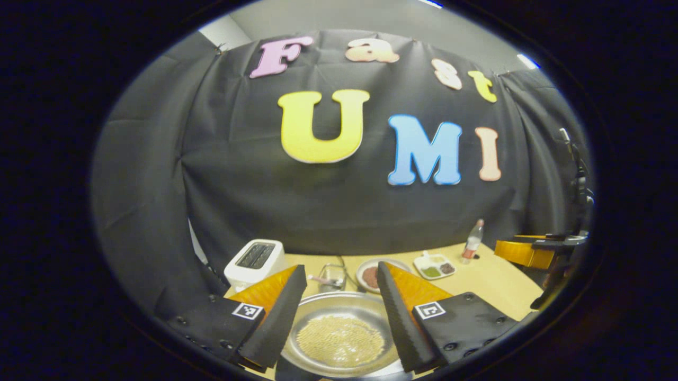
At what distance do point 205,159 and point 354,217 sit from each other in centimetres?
77.3

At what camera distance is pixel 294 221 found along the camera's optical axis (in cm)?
68.9

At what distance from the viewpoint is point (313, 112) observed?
0.612m

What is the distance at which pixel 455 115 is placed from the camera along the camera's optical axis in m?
0.600

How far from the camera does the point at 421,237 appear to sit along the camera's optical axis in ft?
2.319

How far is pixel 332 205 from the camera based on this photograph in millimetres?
675

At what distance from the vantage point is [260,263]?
43.7 cm

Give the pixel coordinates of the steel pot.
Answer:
(339, 338)

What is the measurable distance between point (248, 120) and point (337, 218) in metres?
0.619

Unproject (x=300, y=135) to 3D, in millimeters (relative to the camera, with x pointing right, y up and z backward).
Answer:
(-153, 255, -618)

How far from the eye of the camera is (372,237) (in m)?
0.707

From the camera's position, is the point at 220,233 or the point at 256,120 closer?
the point at 256,120

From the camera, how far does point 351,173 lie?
0.650m

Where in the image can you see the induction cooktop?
(290, 372)

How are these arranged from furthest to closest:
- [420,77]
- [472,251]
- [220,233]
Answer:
[220,233]
[420,77]
[472,251]

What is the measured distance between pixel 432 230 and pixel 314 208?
559 mm

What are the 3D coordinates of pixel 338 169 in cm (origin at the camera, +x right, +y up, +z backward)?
(-0.1, 9.9, -64.5)

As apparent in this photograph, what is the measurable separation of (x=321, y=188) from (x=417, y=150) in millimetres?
440
